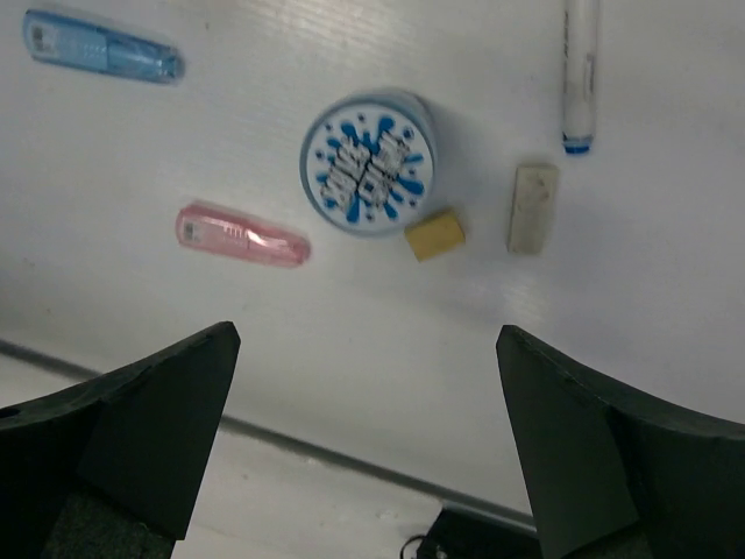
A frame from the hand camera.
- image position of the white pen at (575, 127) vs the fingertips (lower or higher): higher
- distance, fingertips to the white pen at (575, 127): 6.8 in
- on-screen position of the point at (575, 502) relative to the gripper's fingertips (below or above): below
